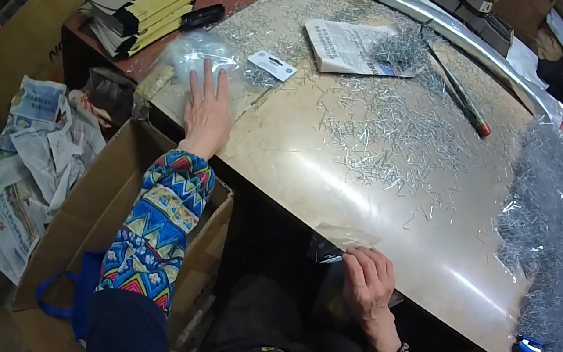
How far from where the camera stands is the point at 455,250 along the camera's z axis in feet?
1.33

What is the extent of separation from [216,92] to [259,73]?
4.74 inches

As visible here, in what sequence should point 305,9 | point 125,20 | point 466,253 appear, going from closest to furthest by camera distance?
point 466,253
point 125,20
point 305,9

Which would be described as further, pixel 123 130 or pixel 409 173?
pixel 123 130

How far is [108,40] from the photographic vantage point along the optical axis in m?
0.55

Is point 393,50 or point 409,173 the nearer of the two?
point 409,173

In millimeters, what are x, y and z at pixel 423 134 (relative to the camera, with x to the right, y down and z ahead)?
(289, -87, 491)

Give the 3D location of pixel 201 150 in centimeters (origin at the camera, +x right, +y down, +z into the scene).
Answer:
(-11.7, -3.9, 38.6)

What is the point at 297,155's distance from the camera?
0.46m

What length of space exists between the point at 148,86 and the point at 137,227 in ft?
1.08

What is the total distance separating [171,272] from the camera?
292 millimetres

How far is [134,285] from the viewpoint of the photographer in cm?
24.1

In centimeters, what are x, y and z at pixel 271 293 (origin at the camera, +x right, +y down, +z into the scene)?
(-2.2, 25.5, 54.6)

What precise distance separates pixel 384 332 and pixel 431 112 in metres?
0.45

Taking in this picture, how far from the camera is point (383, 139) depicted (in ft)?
1.59

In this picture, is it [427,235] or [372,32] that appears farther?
[372,32]

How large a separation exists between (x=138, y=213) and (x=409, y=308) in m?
0.45

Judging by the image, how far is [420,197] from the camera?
1.447 ft

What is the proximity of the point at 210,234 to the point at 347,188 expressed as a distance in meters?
0.26

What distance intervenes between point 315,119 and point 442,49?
1.595 ft

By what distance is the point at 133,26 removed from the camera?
0.52 metres

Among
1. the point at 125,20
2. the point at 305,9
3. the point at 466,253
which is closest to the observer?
the point at 466,253

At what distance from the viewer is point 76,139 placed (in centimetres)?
64.3
